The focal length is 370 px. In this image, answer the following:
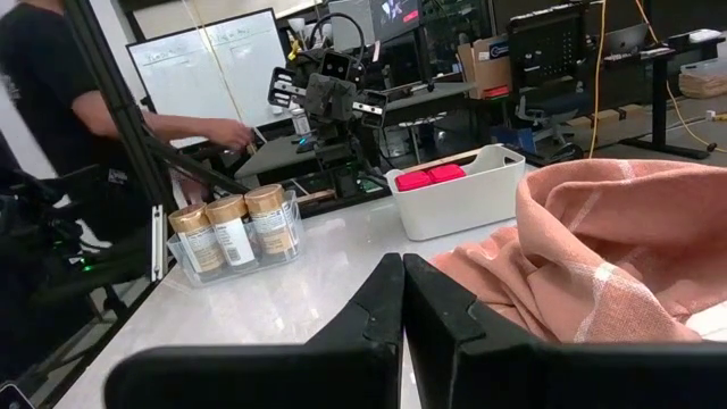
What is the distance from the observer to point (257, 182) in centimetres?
112.2

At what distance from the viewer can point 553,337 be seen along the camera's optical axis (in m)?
0.244

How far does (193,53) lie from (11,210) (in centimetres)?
205.4

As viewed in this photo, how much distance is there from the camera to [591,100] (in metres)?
3.051

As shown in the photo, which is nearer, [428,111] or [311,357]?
[311,357]

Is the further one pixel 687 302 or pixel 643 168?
pixel 643 168

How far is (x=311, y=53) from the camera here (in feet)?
2.051

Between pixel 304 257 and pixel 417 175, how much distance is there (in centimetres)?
21.8

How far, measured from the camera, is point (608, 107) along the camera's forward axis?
157.21 inches

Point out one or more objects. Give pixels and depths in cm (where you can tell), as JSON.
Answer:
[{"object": "clear tray", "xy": [241, 270]}, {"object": "white tray", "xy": [461, 186], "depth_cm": 51.2}, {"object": "person", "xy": [68, 102]}]

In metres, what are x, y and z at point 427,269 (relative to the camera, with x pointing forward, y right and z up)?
(0.092, 0.014, -0.016)

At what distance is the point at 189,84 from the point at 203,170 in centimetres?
210.6

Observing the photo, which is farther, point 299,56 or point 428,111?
point 428,111

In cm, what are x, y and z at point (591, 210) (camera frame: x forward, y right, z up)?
(28.2, 16.9, -0.4)

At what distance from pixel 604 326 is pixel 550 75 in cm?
271.5

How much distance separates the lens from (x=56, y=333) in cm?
209.0

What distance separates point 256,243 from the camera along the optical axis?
1.873 feet

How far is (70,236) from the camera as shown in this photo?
29.57 inches
